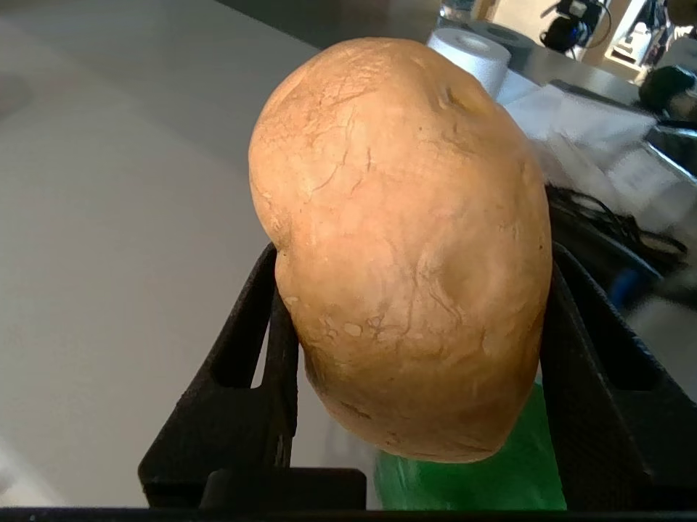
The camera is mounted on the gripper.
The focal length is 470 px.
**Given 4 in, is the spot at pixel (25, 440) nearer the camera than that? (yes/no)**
no

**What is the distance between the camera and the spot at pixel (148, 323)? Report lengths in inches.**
9.7

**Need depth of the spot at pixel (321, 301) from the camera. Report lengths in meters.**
0.087

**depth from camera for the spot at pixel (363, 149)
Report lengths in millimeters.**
82

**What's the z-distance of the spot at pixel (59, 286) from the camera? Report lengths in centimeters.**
25.4

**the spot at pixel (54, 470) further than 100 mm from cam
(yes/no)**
yes

